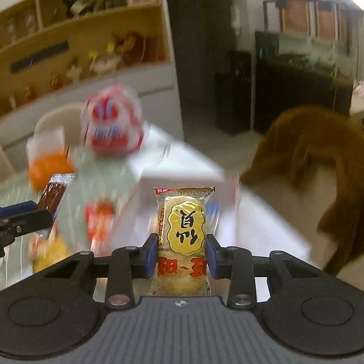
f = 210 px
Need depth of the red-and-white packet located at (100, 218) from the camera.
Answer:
About 0.40m.
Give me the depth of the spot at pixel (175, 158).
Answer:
I'd say 0.58m.
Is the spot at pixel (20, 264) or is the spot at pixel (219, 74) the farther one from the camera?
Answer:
The spot at pixel (219, 74) is more distant.
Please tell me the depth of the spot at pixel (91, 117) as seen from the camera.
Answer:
Approximately 0.57m.
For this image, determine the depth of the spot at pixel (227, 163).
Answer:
1.92m, roughly.
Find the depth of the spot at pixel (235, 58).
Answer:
1.96m from the camera.
